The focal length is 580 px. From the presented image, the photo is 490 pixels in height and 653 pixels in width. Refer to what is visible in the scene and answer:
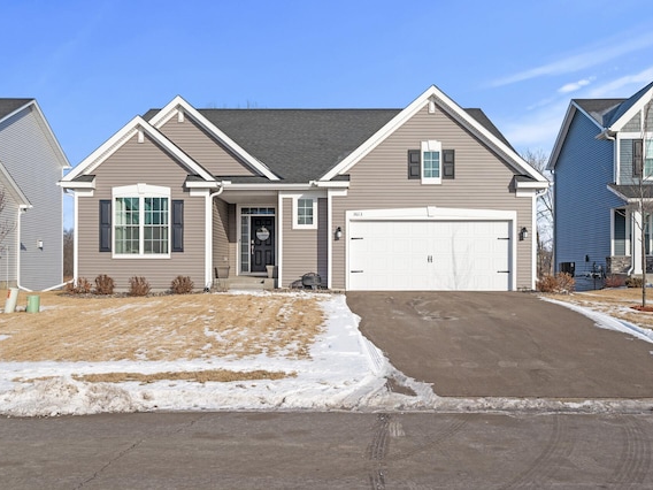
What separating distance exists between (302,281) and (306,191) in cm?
294

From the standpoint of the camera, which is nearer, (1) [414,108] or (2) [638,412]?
(2) [638,412]

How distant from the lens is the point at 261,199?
2020 centimetres

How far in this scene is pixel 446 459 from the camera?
5.03 meters

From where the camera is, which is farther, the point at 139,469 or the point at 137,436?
the point at 137,436

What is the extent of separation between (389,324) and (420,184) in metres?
7.35

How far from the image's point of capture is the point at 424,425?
607 cm

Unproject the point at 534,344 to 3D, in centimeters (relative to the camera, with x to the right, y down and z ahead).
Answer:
(368, 176, 1025)

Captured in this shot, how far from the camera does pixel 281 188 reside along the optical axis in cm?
1861

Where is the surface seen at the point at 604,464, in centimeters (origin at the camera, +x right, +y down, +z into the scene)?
(236, 186, 491)

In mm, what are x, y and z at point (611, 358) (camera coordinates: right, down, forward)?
(4521, 1799, 9203)

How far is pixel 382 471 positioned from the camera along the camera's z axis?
187 inches

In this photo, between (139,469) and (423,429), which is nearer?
(139,469)

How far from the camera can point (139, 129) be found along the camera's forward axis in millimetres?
18222

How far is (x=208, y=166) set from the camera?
19959 millimetres

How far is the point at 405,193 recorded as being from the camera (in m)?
18.4

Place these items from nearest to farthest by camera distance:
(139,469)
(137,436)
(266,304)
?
(139,469), (137,436), (266,304)

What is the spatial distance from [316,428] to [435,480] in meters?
1.67

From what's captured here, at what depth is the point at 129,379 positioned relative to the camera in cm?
783

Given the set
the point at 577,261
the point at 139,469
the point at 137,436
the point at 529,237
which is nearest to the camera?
the point at 139,469

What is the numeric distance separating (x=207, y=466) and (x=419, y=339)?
641cm

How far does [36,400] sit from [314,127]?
1834 centimetres

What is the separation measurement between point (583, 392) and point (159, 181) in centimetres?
1437
